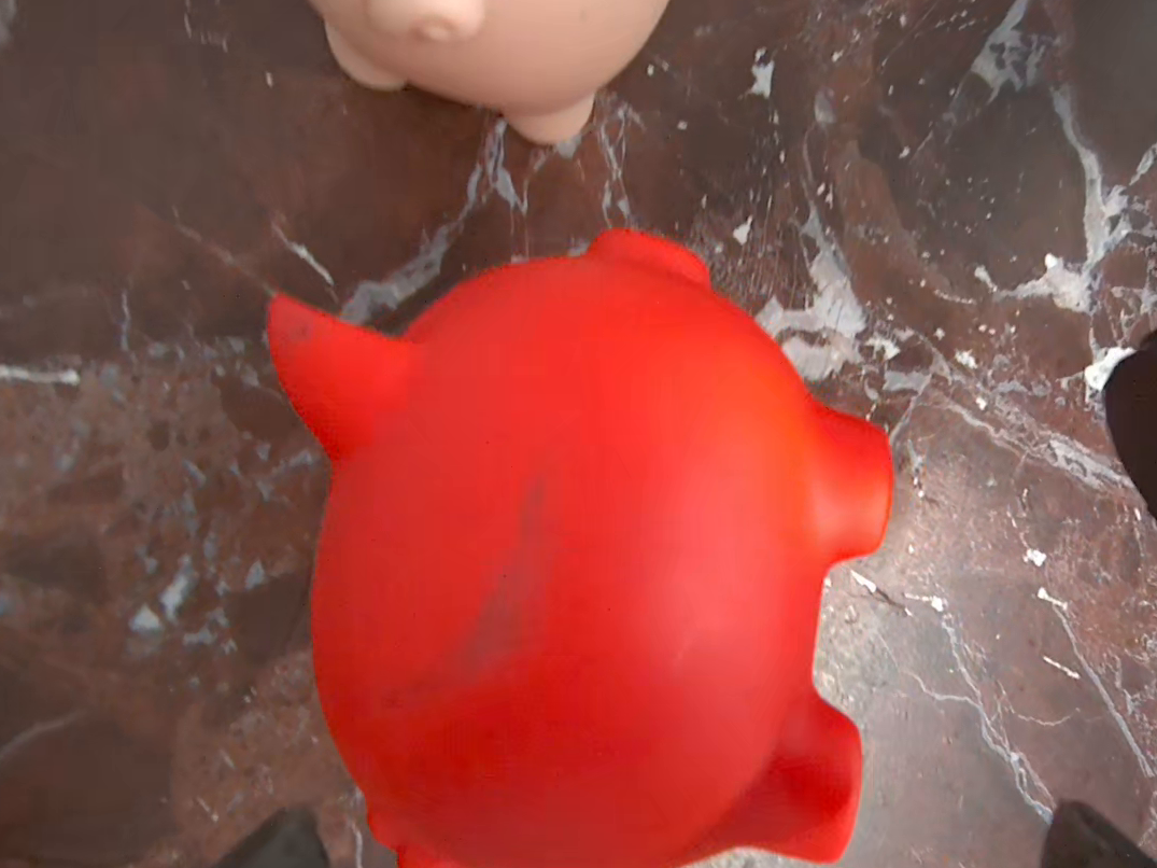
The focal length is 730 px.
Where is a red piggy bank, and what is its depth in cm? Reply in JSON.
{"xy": [601, 505], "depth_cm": 10.6}
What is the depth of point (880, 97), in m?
0.25
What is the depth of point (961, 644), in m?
0.24
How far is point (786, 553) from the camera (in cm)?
11.4
